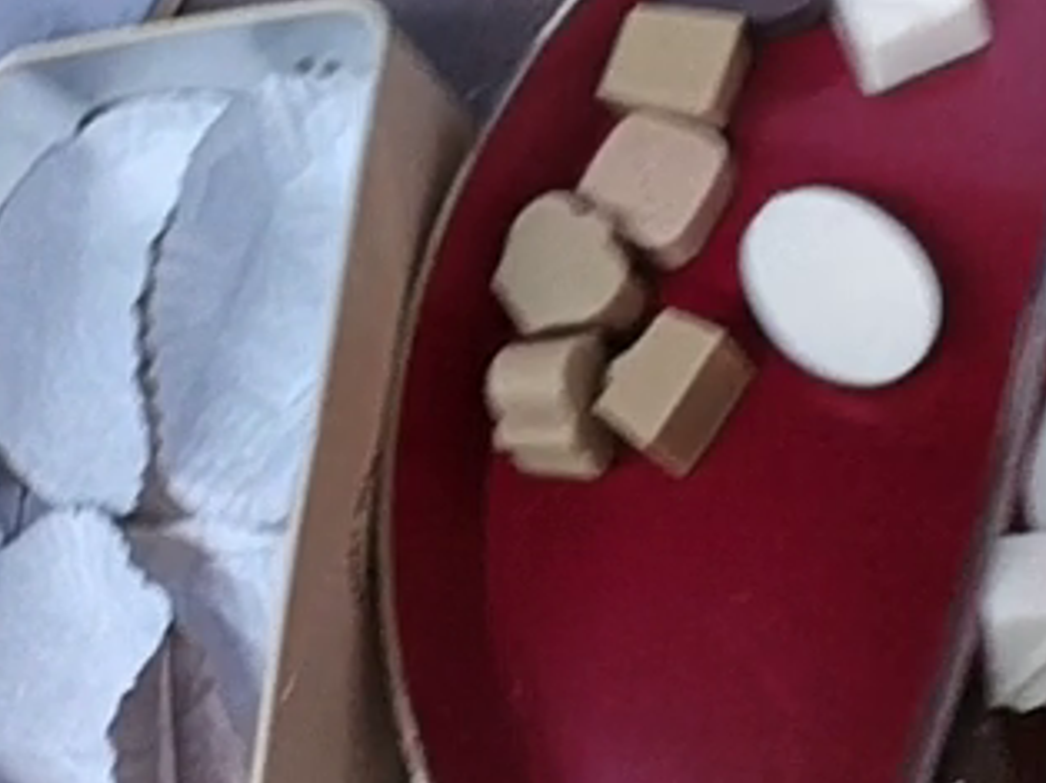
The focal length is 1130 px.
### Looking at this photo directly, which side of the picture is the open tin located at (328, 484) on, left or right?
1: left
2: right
1

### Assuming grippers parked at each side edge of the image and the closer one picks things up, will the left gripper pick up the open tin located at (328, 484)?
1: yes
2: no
1

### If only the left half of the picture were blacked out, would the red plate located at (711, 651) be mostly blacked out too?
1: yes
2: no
2

